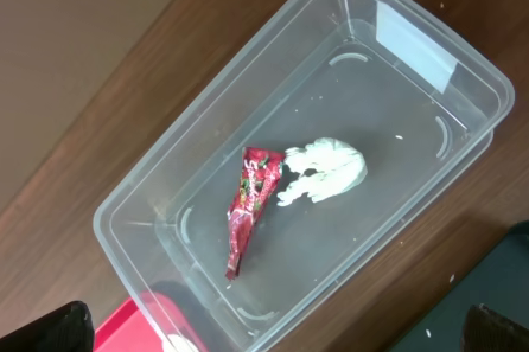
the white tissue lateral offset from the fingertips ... right by 47 millimetres
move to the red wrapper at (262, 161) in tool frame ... left by 16 millimetres, down by 72 millimetres and forward by 287 millimetres
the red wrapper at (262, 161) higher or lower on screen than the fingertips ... higher
